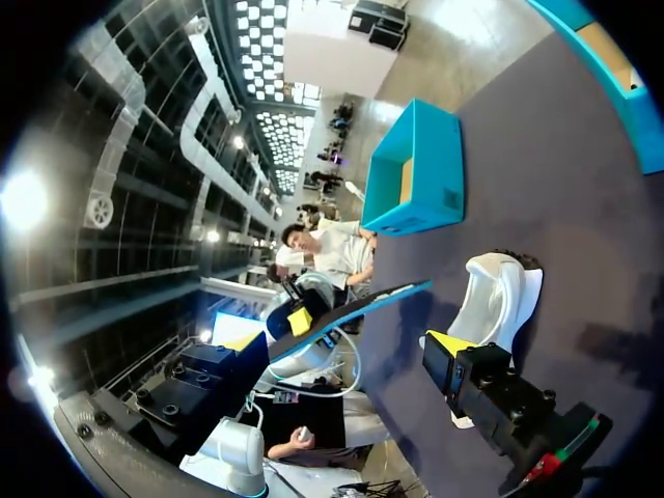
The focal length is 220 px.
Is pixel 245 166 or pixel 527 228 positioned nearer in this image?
pixel 527 228

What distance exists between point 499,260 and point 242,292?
299.83 inches

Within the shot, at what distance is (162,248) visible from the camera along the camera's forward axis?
14.143ft

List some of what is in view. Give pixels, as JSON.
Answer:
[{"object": "insole", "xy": [358, 307]}, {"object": "shoe", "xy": [500, 295]}]

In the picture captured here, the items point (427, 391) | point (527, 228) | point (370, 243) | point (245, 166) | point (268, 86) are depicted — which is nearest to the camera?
point (527, 228)

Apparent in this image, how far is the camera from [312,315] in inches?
12.67

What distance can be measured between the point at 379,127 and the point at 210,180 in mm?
5256

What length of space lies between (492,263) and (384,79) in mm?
6096

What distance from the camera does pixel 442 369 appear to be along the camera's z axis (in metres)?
0.09

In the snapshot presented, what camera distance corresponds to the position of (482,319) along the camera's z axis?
285 millimetres

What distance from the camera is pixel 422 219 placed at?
490mm

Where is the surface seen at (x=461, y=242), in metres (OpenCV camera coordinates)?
(0.250, -0.028, 0.432)

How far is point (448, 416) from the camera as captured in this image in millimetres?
323

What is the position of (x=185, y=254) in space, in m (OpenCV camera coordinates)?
(-4.971, -0.014, 5.391)

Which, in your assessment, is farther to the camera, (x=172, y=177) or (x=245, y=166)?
(x=245, y=166)

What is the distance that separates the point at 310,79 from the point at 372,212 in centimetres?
603.9

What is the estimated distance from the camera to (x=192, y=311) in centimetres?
581.6

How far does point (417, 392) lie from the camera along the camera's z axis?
45.9 cm
